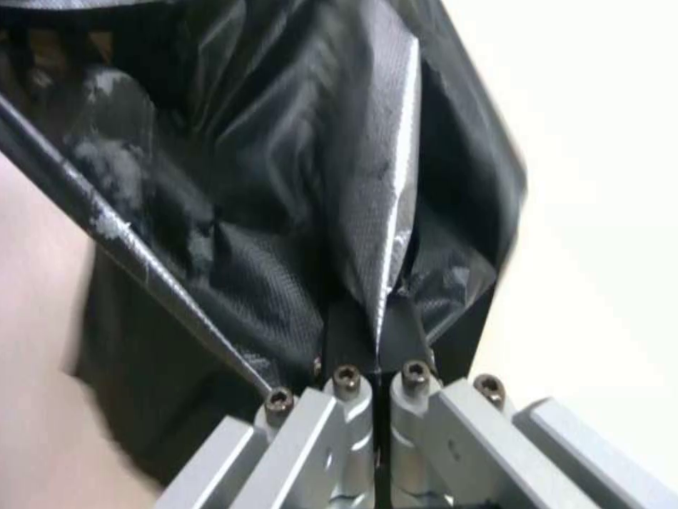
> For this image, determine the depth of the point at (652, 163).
Looks like 20.5 cm.
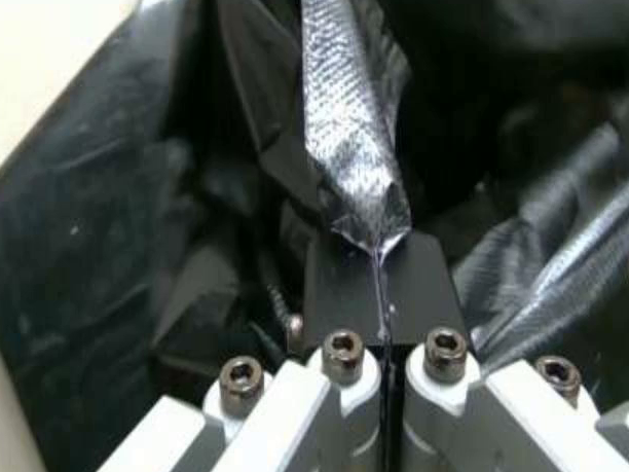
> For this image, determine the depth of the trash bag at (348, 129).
Looks like 13.5 cm.
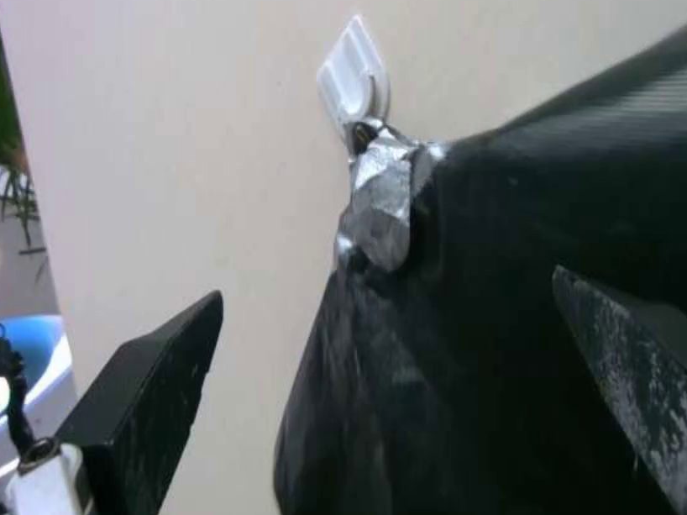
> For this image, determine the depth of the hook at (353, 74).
Looks like 23.8 cm.
